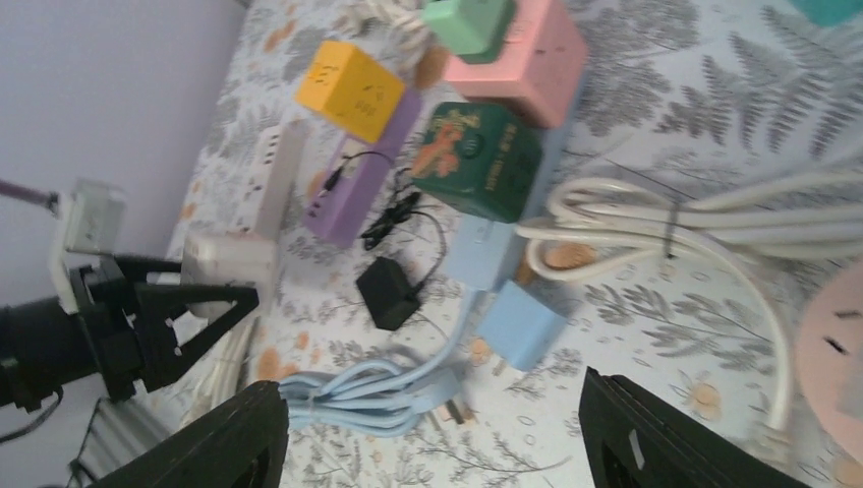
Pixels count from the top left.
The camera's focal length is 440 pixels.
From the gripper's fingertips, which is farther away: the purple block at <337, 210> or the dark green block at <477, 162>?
The purple block
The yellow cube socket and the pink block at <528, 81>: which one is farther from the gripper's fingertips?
The yellow cube socket
